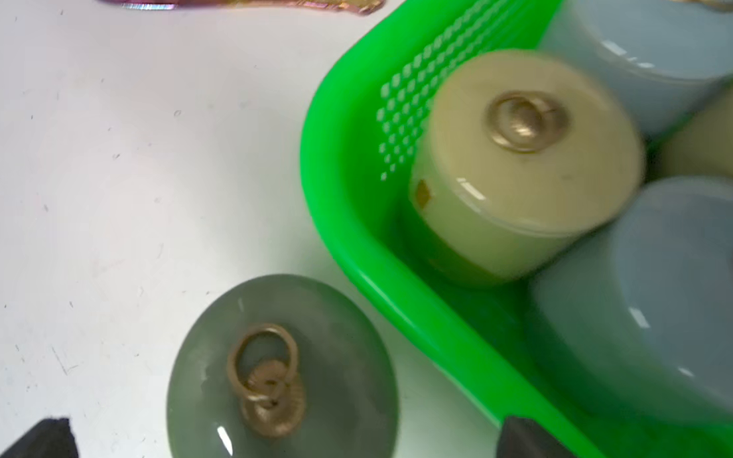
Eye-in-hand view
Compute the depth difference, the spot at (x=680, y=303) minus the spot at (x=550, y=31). Approx. -7.3 cm.
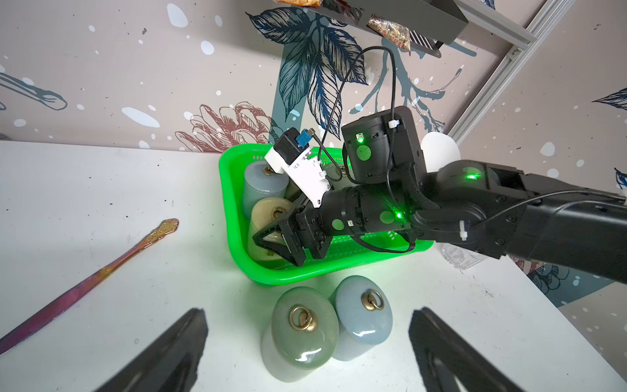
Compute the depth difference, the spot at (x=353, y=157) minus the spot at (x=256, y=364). Approx. -5.0 cm.
